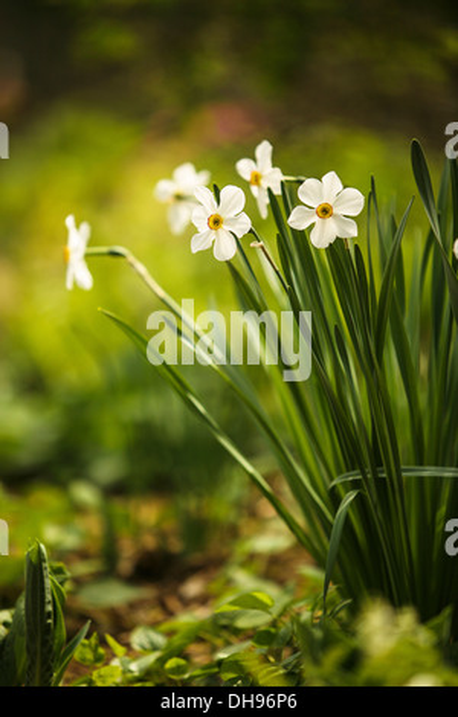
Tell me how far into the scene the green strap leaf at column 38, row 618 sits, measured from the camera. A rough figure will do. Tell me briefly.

Its depth is about 80 cm.

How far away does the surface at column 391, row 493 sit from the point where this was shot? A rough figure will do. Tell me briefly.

It's roughly 81 cm from the lens.

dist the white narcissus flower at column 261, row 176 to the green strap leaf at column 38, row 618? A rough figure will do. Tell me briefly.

I get 39 cm.

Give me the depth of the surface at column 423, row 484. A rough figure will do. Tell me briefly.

It's 85 cm away.

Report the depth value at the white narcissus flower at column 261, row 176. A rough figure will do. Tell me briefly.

The camera is 86 cm from the white narcissus flower at column 261, row 176.

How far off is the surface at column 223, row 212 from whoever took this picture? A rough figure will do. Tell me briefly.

Close to 79 cm.

